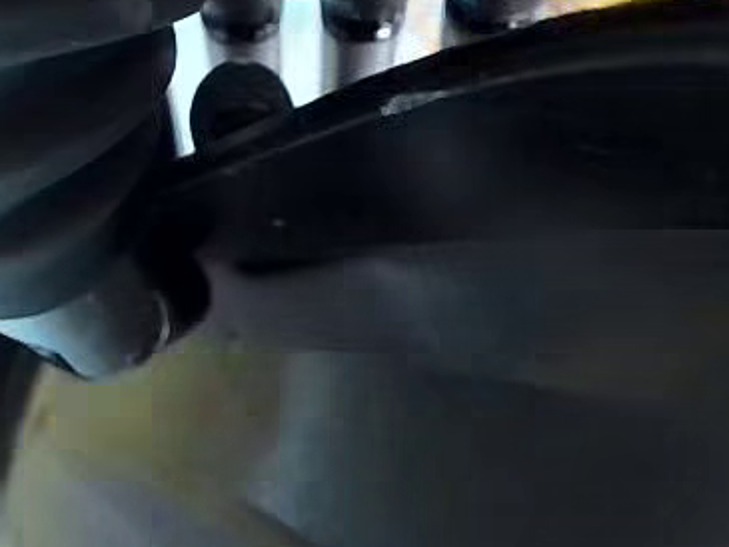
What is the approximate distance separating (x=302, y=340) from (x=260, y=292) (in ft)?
0.040

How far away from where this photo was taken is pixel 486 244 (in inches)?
3.33

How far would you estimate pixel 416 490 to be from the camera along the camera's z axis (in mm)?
104

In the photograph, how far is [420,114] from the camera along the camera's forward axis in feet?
0.232

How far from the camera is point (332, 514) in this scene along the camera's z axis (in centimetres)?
11.7

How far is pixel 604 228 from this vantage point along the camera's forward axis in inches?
3.19

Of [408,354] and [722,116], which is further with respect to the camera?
[408,354]

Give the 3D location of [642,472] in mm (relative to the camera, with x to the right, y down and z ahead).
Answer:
(35, 25, 88)

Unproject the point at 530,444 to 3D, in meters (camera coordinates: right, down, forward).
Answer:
(0.023, 0.024, 0.094)

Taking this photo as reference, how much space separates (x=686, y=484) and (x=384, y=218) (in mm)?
50

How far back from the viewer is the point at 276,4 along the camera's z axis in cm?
10.3

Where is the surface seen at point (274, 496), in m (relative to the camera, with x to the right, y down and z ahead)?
(-0.019, 0.046, 0.127)

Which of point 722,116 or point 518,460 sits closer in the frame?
point 722,116

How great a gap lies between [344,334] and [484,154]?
0.126 ft

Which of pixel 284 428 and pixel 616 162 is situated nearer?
pixel 616 162

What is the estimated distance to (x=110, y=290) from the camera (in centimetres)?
7.7

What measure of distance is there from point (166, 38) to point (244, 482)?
9.9 cm

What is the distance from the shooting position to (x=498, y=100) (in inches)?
2.70

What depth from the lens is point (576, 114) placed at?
0.070 m

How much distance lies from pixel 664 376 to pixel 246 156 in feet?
0.201

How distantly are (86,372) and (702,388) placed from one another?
85 mm
